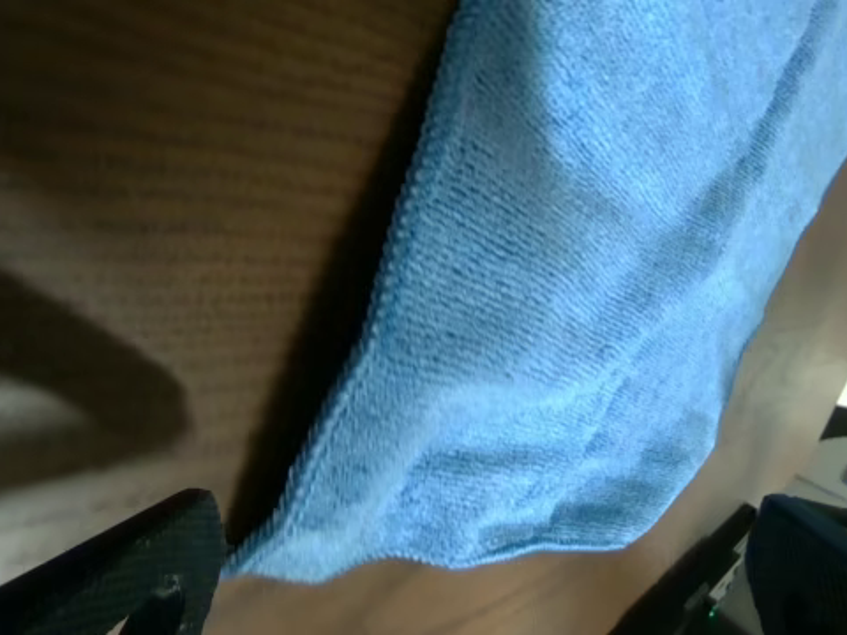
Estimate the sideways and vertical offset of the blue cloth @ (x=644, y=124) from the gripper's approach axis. 2.0 in right, 1.9 in up.
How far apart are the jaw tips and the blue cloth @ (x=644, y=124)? 5.2 in.
